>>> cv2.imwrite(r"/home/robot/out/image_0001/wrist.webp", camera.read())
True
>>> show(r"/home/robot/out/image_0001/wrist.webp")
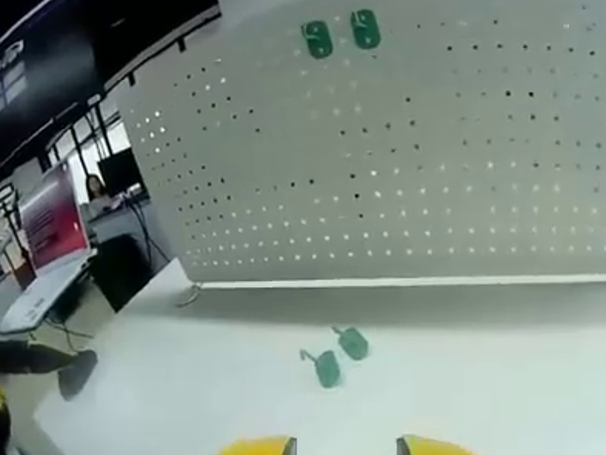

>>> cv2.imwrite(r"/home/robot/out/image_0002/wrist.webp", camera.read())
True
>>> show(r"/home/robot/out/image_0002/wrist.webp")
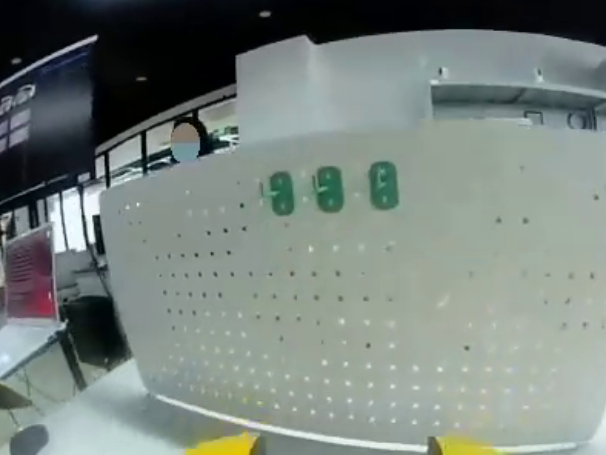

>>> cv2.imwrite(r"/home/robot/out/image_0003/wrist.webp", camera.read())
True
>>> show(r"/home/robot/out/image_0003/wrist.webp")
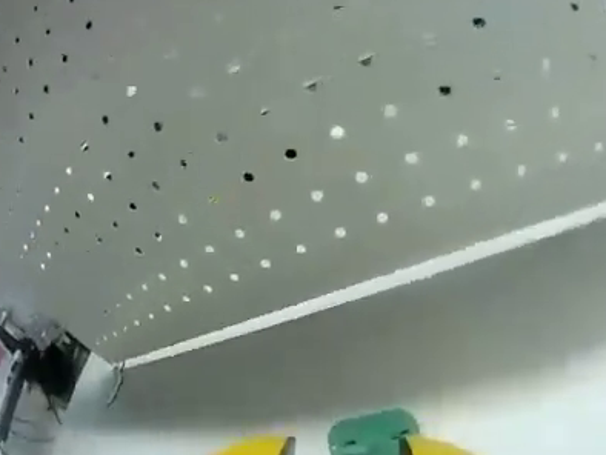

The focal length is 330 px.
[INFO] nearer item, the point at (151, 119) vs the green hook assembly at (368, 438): The green hook assembly at (368, 438)
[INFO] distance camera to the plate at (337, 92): 13.2 centimeters
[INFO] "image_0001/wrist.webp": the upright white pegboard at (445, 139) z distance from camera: 30.8 centimeters
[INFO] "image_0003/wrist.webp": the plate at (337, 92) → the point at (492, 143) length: 7.5 centimeters
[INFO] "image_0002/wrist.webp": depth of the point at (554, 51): 191.2 centimeters
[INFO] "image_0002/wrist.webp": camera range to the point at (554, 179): 22.5 centimeters
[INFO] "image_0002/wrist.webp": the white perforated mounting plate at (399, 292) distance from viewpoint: 29.6 centimeters
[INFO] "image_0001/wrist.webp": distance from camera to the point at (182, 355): 40.3 centimeters
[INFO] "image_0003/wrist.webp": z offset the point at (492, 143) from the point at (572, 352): 3.5 centimeters
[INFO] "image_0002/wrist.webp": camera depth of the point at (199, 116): 402.7 centimeters
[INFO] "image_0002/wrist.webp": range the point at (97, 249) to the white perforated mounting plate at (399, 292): 288.3 centimeters
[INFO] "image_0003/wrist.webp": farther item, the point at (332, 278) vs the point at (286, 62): The point at (332, 278)
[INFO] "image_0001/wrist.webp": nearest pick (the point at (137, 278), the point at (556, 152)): The point at (556, 152)
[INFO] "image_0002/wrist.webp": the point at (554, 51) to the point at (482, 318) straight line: 309.2 centimeters
